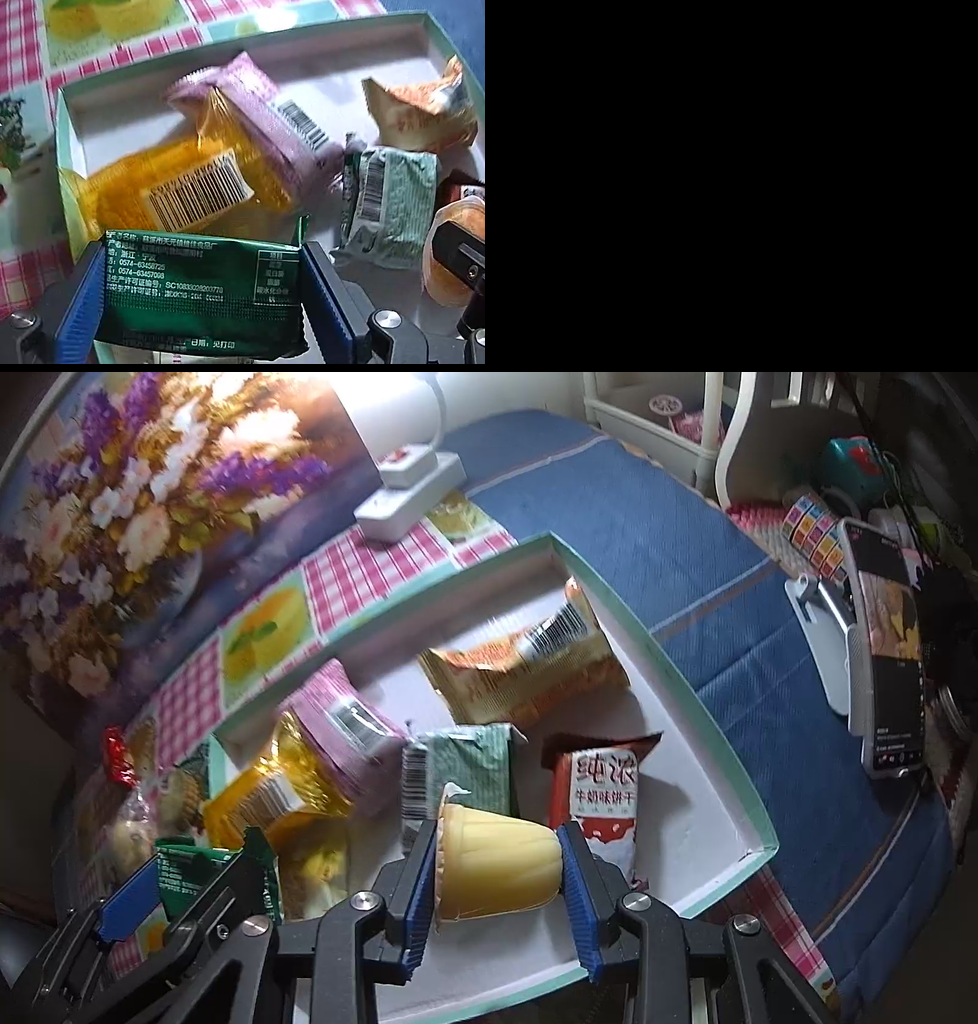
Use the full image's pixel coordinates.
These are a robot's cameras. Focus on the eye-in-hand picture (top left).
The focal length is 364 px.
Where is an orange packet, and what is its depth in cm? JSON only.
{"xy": [179, 187], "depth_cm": 15.9}
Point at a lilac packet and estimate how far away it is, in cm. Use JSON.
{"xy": [262, 116], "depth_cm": 19.3}
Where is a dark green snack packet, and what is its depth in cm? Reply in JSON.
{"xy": [203, 294], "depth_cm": 10.7}
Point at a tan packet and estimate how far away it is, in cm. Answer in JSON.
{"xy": [422, 110], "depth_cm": 18.7}
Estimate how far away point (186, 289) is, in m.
0.108
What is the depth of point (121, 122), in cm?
23.6
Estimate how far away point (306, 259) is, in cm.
10.4
